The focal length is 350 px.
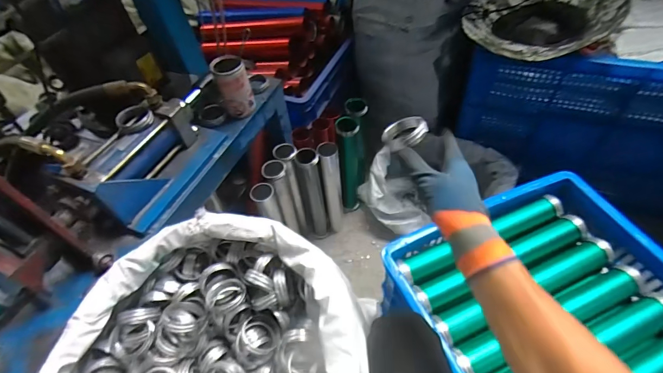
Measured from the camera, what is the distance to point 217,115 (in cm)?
74.3

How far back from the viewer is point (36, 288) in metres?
0.47

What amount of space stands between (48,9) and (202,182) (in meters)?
0.37

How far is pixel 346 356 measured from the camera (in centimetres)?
39.2

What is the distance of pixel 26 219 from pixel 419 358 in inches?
21.03

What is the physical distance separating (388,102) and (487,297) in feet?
2.91

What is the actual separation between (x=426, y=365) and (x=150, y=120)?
23.02 inches

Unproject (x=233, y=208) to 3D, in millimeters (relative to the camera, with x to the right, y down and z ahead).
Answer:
(-303, 68, 1074)

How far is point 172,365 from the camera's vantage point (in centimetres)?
50.0

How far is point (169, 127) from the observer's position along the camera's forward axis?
2.019 feet

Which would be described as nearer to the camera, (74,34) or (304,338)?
(304,338)

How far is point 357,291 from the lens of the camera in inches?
40.00

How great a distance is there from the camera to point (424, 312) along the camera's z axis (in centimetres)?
56.9

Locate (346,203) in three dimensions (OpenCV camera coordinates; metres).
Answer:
(0.047, 0.054, 1.088)

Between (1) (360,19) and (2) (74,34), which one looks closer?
(2) (74,34)

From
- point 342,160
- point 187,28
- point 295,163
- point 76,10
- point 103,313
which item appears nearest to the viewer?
point 103,313

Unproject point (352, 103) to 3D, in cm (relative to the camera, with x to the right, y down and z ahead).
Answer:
(5.8, -22.5, 93.5)

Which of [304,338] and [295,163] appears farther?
[295,163]

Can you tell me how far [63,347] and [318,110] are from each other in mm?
794

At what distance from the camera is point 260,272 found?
1.629 ft

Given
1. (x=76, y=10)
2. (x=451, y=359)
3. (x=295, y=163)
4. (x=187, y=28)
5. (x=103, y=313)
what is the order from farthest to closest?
1. (x=295, y=163)
2. (x=187, y=28)
3. (x=76, y=10)
4. (x=451, y=359)
5. (x=103, y=313)

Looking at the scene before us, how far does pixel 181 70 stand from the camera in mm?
724

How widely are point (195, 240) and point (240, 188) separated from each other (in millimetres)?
551
